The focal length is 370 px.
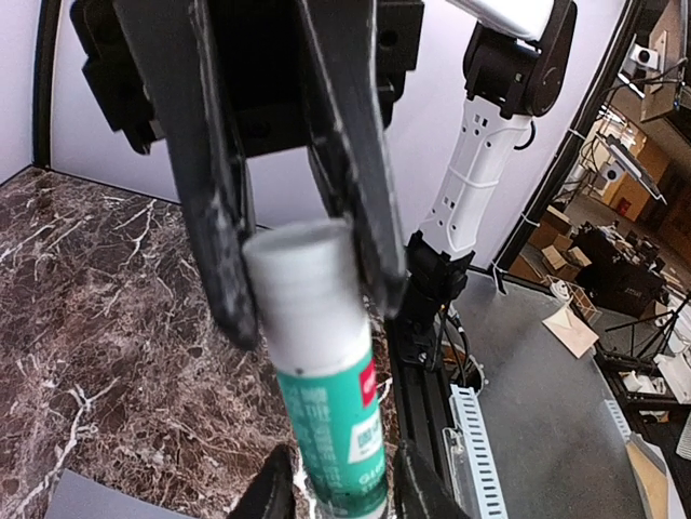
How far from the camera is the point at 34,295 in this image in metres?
0.345

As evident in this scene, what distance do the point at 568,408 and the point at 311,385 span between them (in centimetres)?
62.1

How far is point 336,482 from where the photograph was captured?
7.1cm

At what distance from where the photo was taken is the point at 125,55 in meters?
0.077

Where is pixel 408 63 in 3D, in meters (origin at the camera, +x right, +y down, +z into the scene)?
(0.024, -0.065, 0.109)

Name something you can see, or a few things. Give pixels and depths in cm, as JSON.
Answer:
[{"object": "white cap", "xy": [297, 260], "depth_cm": 5.3}]

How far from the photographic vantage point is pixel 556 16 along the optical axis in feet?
0.787

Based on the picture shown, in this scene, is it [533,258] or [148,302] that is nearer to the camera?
[148,302]

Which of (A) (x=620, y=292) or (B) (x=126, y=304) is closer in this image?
(B) (x=126, y=304)

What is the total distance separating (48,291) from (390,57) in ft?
1.516

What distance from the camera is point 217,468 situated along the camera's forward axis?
0.289 metres

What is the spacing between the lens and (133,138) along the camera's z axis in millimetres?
108

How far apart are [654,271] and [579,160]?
339.4 centimetres

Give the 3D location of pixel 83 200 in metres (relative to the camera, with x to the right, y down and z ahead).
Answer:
(-0.427, -0.102, 0.520)

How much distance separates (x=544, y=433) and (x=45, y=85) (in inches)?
41.29

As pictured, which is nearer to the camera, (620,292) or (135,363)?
(135,363)

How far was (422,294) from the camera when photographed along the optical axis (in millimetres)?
499

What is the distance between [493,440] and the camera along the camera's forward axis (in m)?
0.406
